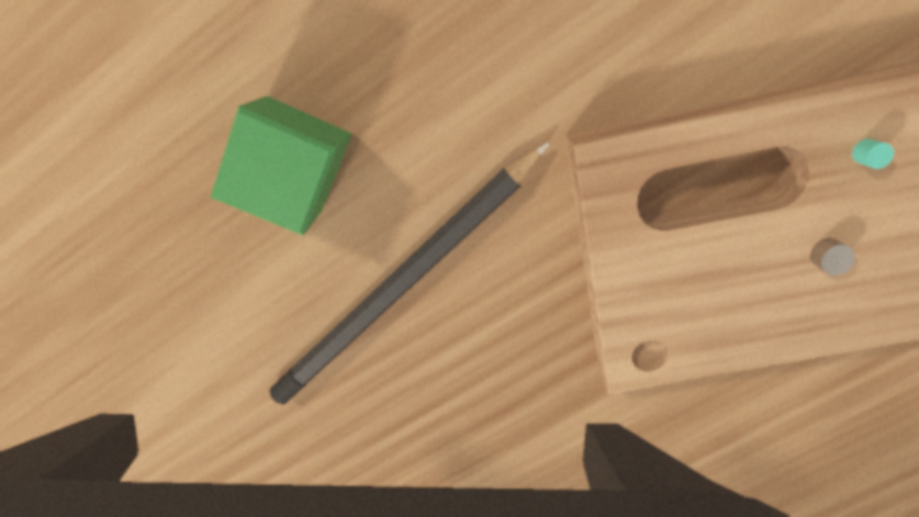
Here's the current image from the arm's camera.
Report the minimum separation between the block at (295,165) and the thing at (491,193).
2.9cm

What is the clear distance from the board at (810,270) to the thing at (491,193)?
0.5cm

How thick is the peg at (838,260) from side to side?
0.9cm

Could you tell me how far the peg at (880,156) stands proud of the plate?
0.7cm

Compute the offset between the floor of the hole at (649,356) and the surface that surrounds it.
0.5cm

